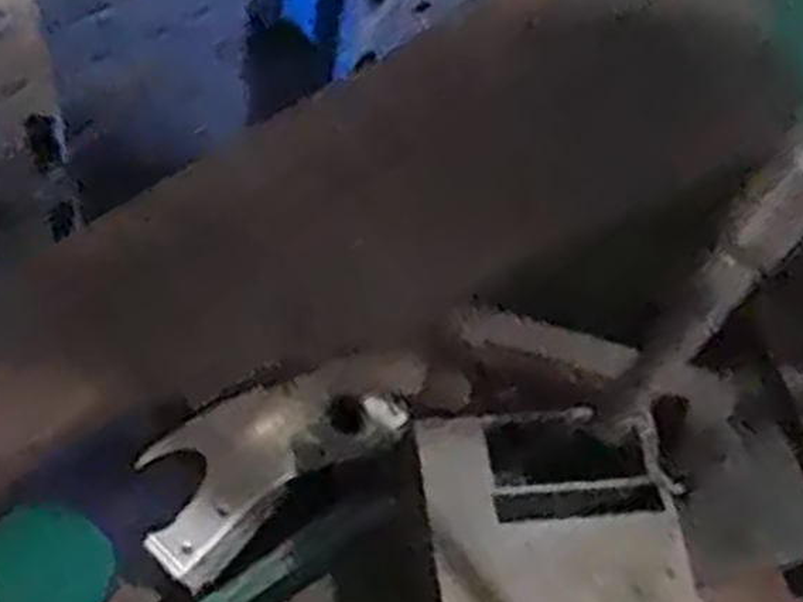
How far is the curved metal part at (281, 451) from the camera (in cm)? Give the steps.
Edges: (149, 560), (412, 354)
Physical span: about 18.8 cm
Apparent span = sqrt((412 - 149)^2 + (560 - 354)^2) = 334 px
Focal length: about 1120 px
Depth = focal length * physical span / apparent span = 1120 * 18.8 / 334 = 63.0 cm
